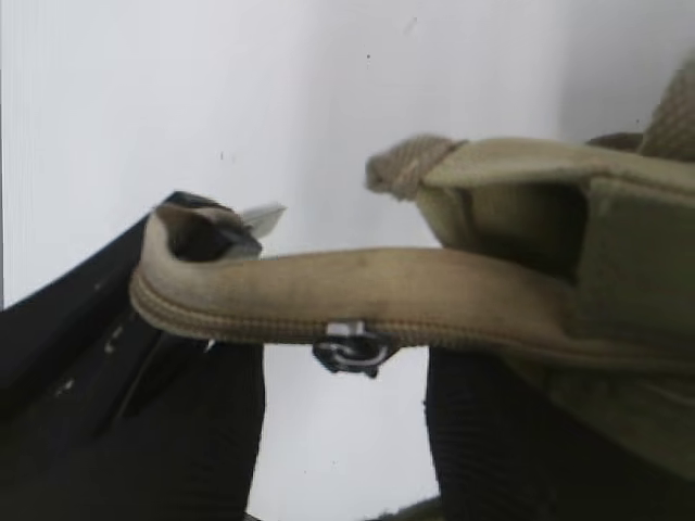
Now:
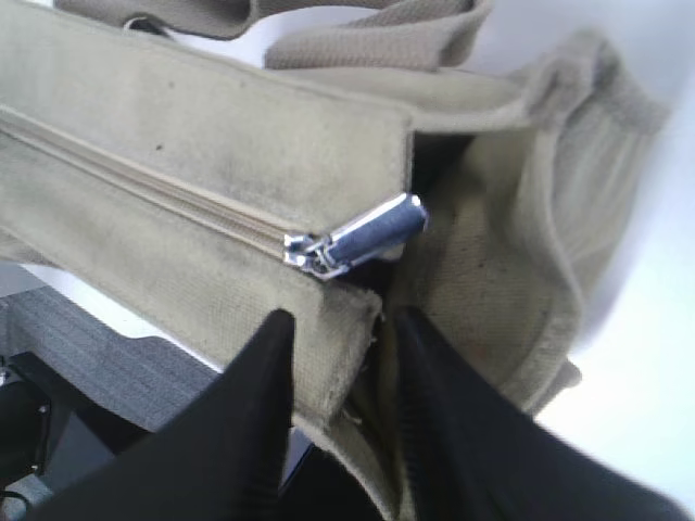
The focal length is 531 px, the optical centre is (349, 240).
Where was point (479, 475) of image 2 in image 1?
on the gripper
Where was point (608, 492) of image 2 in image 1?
on the gripper
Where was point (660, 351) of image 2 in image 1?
out of view
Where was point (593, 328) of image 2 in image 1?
out of view
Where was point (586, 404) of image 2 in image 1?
out of view
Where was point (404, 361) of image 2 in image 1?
on the gripper
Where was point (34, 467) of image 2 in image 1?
out of view
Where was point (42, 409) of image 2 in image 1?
out of view
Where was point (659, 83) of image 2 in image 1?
out of view
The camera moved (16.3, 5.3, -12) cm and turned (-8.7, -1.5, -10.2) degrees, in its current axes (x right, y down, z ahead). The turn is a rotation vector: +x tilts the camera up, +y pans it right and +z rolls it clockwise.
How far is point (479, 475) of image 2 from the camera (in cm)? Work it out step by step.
In image 1: it moves with the camera, so can't triangulate
Depth ≈ 6.3 cm
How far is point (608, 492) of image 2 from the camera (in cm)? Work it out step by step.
In image 1: it moves with the camera, so can't triangulate
Depth ≈ 5.9 cm
